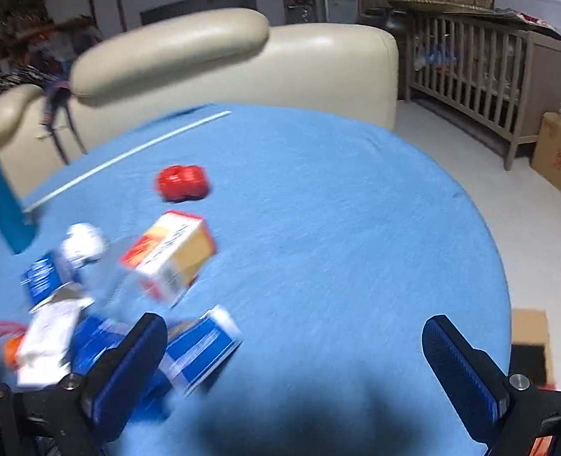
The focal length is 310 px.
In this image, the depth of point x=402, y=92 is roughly 234 centimeters.
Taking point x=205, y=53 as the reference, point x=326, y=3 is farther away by 283 centimeters.
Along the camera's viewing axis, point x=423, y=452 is 14 centimeters out.
